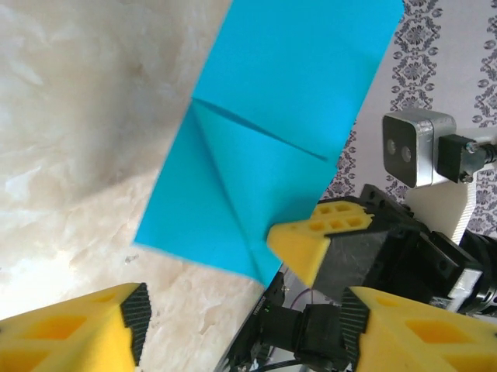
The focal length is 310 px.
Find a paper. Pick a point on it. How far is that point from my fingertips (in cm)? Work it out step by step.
Where the fingertips would meet: pixel (246, 299), depth ≈ 9.4 cm
Paper: pixel (280, 92), depth ≈ 16.9 cm
Forward = object depth - fingertip depth = 16.9 - 9.4 = 7.5 cm
Right of the fingertips ≈ 2.0 cm
Down from the fingertips ≈ -8.8 cm
Distance = √(forward² + right² + down²) = √(7.5² + 2.0² + (-8.8)²) = 11.7 cm
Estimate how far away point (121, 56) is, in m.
0.228
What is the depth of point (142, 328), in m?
0.093
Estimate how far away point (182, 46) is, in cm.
28.9
